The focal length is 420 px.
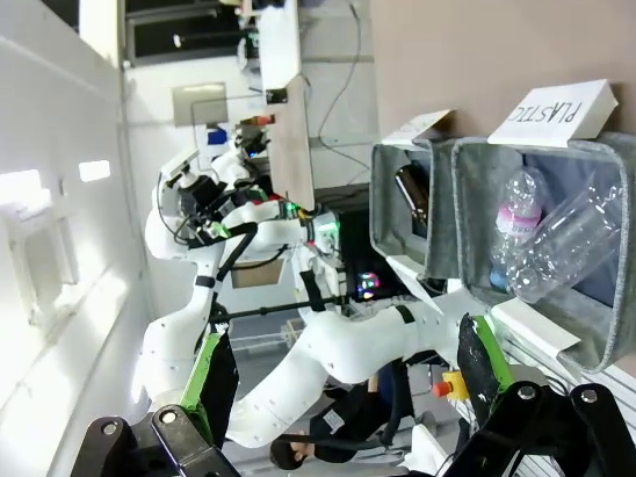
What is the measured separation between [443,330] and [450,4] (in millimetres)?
642

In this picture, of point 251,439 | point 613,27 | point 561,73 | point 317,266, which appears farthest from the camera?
point 317,266

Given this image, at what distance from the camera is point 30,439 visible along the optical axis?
1780 mm

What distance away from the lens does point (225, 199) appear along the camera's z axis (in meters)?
0.745

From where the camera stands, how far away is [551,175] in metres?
0.474

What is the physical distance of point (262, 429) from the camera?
78.5cm

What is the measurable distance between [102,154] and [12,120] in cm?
194.2

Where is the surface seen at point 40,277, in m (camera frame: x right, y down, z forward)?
(-1.823, 0.260, 2.369)

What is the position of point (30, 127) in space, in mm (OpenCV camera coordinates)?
(-1979, -759, 2387)

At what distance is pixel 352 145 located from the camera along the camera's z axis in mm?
2696

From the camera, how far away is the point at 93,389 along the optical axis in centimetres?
282.4

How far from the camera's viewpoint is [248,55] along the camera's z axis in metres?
4.929

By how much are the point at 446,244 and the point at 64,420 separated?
2.718 m

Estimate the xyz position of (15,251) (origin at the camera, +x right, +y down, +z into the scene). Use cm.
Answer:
(-180.7, 7.9, 209.2)

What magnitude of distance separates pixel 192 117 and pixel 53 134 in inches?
97.70

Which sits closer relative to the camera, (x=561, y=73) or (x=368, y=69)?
(x=561, y=73)

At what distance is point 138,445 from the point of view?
0.099m

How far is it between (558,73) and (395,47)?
0.486m

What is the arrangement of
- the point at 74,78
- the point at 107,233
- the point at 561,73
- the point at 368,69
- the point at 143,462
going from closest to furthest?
1. the point at 143,462
2. the point at 561,73
3. the point at 368,69
4. the point at 74,78
5. the point at 107,233

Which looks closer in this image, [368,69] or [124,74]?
[368,69]

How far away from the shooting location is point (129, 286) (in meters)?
4.308

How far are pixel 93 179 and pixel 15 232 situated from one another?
5.588 ft
